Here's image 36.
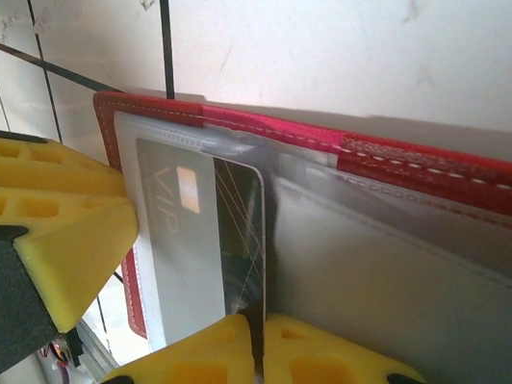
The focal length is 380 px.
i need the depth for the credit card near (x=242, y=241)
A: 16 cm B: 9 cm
B
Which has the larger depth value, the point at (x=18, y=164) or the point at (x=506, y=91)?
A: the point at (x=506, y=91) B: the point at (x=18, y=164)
B
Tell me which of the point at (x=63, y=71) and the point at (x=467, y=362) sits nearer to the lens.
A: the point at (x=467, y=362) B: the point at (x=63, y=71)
A
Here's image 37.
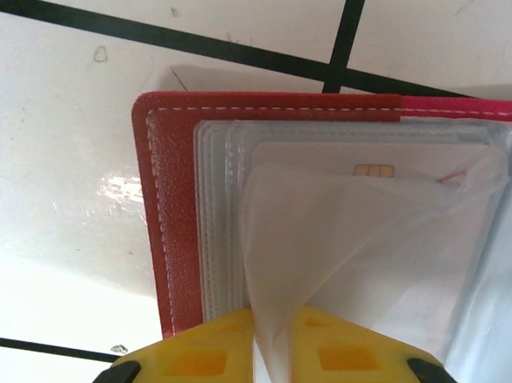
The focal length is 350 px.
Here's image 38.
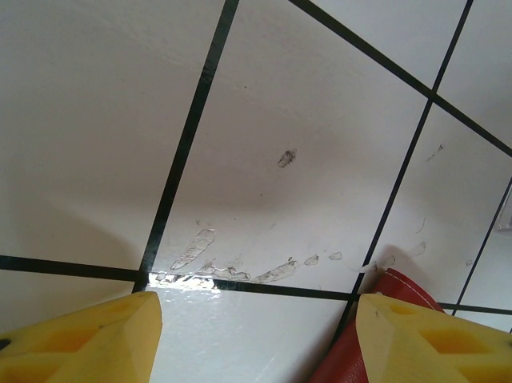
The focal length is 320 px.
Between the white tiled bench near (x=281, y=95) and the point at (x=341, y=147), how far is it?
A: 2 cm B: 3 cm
B
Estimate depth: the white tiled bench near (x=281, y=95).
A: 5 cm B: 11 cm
B
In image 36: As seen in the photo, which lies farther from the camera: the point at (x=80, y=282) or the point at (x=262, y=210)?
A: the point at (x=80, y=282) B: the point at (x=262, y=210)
A
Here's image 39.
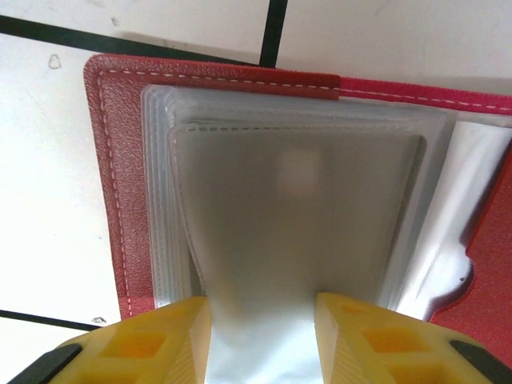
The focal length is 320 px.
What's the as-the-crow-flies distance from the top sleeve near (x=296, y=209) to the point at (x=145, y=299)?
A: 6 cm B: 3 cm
A
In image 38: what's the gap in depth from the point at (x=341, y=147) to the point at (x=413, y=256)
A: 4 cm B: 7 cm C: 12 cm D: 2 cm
A
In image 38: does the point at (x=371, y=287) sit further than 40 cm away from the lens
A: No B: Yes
A
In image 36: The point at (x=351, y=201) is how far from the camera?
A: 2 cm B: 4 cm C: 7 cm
C
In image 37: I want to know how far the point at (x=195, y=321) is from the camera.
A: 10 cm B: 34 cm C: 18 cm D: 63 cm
A
